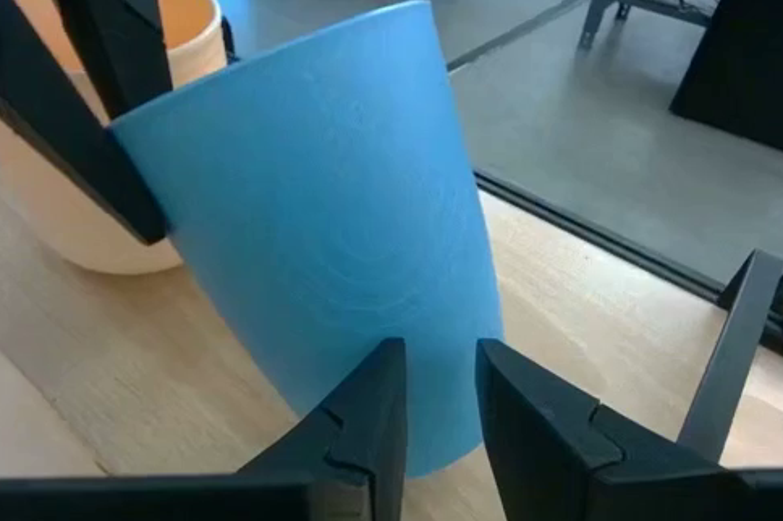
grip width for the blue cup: 6 cm
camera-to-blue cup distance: 9 cm
